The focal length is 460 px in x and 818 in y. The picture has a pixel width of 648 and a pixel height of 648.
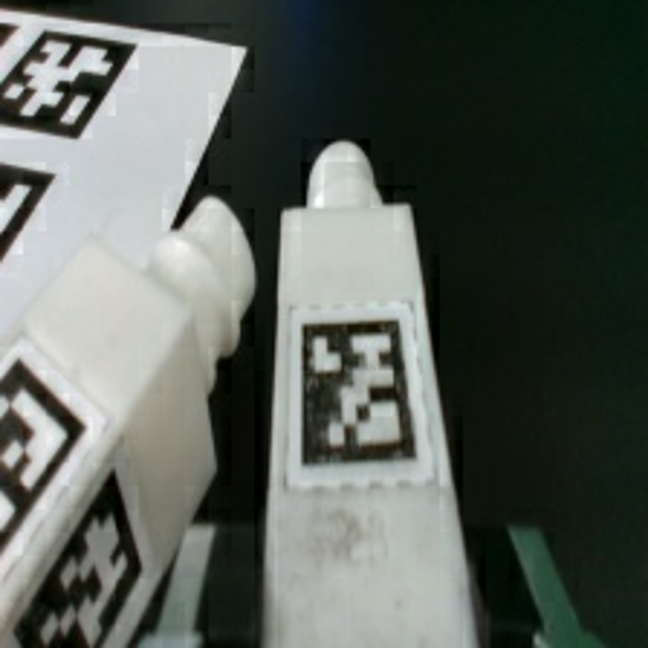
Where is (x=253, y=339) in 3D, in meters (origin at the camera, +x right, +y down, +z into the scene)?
(-0.022, 0.003, 0.133)

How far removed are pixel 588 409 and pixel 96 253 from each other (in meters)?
0.125

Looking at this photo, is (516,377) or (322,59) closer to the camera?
(516,377)

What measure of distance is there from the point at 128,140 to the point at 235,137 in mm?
41

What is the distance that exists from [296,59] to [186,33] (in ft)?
0.181

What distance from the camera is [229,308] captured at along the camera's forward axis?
4.37 inches

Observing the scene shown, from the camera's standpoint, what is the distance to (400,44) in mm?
219

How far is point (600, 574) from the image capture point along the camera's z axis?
4.09 inches

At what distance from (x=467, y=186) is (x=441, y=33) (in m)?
0.077

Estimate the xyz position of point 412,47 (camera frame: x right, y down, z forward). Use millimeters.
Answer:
(40, -73, 218)

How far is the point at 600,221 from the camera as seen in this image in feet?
0.527

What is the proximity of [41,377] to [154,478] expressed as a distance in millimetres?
23

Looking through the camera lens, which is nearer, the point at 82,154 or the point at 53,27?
the point at 82,154

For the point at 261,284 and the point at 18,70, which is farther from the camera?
the point at 18,70

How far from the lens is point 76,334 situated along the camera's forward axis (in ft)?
0.293

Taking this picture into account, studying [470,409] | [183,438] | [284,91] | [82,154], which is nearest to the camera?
[183,438]

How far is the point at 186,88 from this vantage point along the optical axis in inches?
7.72

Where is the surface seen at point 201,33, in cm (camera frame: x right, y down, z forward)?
(-6.1, -7.8, 22.1)

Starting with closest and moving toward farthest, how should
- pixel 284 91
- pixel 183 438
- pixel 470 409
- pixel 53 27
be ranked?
pixel 183 438 < pixel 470 409 < pixel 284 91 < pixel 53 27

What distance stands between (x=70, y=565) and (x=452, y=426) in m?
0.088

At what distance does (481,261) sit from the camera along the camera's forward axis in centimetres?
15.0

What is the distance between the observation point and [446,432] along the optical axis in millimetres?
120

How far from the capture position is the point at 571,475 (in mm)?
115
